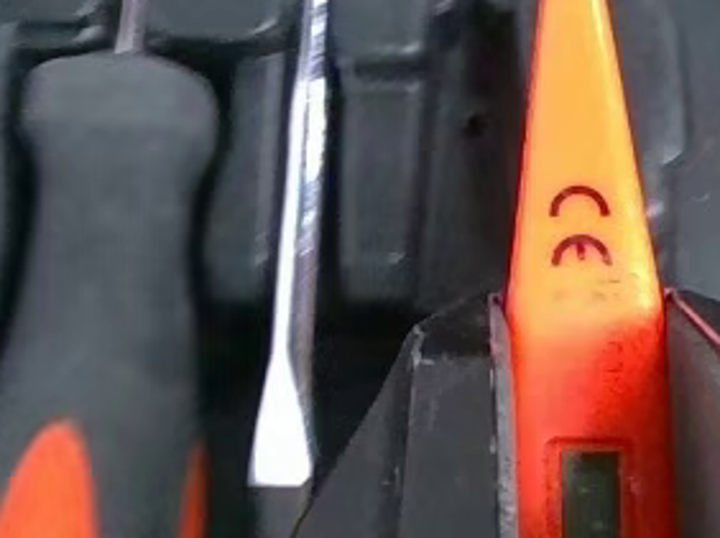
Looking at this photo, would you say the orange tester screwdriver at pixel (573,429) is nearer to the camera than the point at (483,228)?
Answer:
Yes
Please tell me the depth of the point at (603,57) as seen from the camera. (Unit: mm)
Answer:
It's about 97 millimeters away.
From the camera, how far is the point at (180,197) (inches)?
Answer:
The point at (180,197) sits about 4.6 inches away.
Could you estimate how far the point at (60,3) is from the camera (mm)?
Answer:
Looks like 125 millimeters.
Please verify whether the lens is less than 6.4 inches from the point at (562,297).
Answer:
Yes
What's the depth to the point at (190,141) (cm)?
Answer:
Somewhere near 11.7 centimeters.
